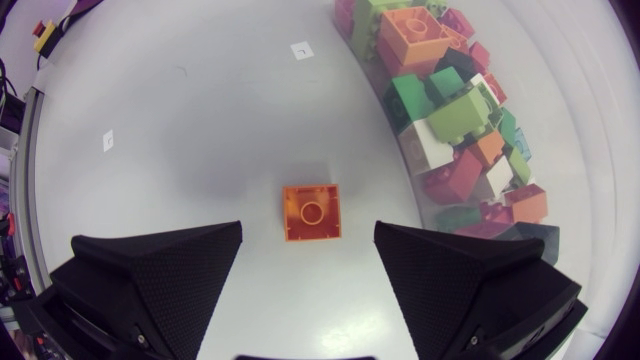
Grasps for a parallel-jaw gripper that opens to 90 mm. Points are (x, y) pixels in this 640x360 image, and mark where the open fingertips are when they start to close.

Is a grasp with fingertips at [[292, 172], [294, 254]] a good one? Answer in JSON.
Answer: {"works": true}

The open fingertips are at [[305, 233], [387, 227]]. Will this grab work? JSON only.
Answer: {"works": false, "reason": "finger_hits_object"}

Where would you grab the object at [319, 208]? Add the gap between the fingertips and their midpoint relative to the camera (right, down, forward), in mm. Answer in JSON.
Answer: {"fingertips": [[268, 215], [352, 209]], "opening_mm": 54, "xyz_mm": [0, 28, 141]}

